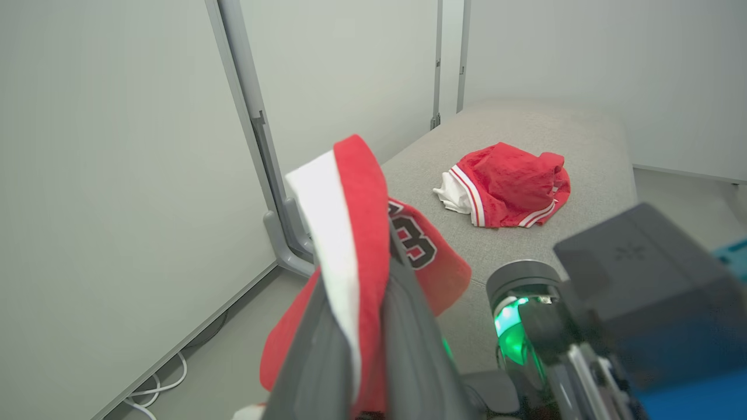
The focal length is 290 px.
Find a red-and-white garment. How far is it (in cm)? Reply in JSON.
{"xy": [508, 186], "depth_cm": 44.9}
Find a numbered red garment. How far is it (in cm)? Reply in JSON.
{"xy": [362, 192], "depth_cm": 8.1}
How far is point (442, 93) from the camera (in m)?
1.536
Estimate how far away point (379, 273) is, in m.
0.068
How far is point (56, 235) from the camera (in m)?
0.428
